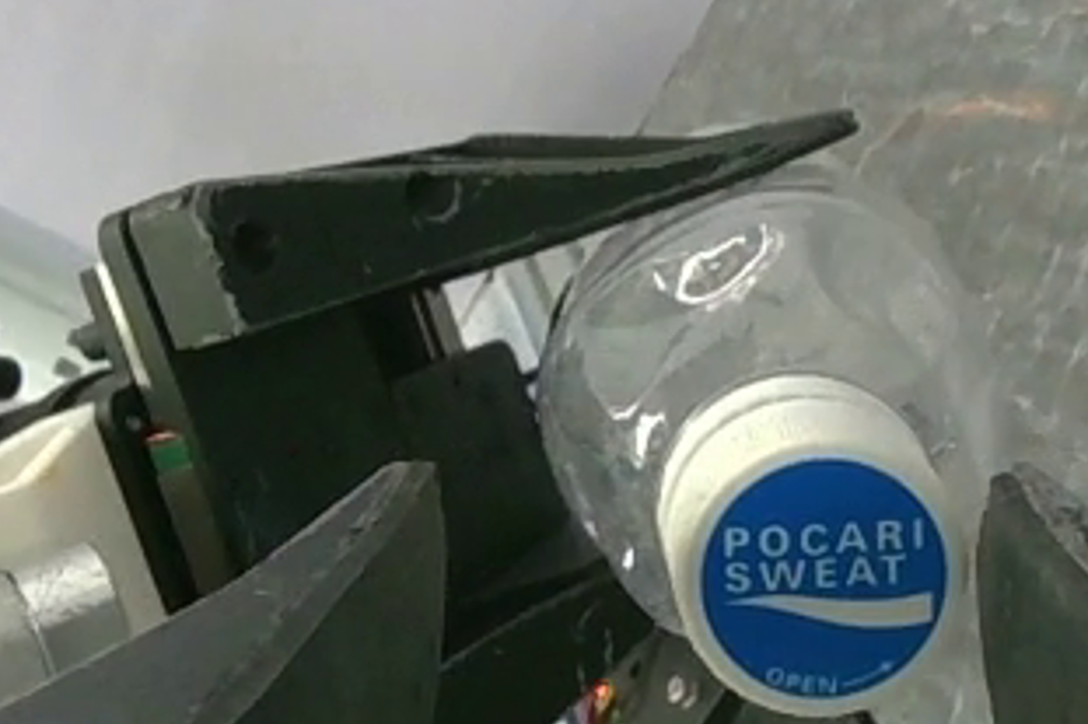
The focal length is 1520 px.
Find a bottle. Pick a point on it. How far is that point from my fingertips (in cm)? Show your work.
Where the fingertips would meet: at (711, 490), depth ≈ 15.0 cm
Bottle: at (771, 410), depth ≈ 15.5 cm
Ahead = object depth - fingertip depth = 15.5 - 15.0 = 0.5 cm
Right of the fingertips ≈ 0.6 cm
Down from the fingertips ≈ -0.7 cm
Distance = sqrt(ahead^2 + right^2 + down^2) = sqrt(0.5^2 + 0.6^2 + (-0.7)^2) = 1.0 cm
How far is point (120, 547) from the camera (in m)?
0.20
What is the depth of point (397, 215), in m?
0.23
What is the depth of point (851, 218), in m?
0.20
